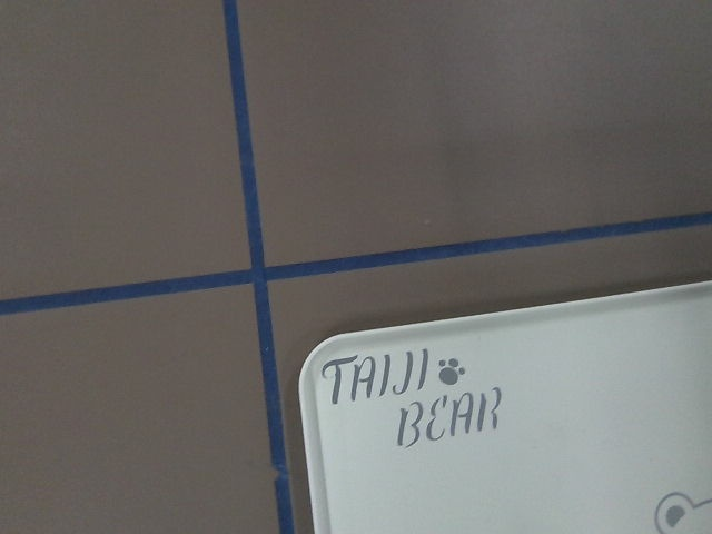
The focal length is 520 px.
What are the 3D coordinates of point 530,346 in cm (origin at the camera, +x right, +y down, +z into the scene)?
(13.0, 5.7, 38.8)

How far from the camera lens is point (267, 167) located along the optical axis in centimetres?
37.8

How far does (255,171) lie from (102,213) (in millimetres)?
109

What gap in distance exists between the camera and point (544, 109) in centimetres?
41.1

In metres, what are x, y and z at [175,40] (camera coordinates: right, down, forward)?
(-0.133, -0.168, 0.378)

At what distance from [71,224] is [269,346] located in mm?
160

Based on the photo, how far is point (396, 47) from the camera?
399 millimetres

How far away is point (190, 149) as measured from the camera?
1.221 ft

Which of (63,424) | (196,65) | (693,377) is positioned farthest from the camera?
(693,377)

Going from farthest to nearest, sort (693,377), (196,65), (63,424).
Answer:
1. (693,377)
2. (196,65)
3. (63,424)

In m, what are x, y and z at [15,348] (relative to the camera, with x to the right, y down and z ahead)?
(-0.228, 0.053, 0.345)

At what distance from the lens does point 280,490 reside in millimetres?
357

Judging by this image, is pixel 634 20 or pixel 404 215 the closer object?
pixel 404 215

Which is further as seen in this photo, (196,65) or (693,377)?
(693,377)

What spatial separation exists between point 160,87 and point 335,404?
0.260 m

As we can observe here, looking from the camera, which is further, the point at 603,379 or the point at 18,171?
the point at 603,379

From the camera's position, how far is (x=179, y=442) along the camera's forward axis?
352mm

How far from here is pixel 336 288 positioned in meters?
0.376

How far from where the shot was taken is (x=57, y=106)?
0.363 meters

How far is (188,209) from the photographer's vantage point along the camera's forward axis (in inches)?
14.48

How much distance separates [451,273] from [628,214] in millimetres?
154

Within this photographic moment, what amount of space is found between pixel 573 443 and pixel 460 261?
15.9cm

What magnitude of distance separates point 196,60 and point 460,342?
0.283 m
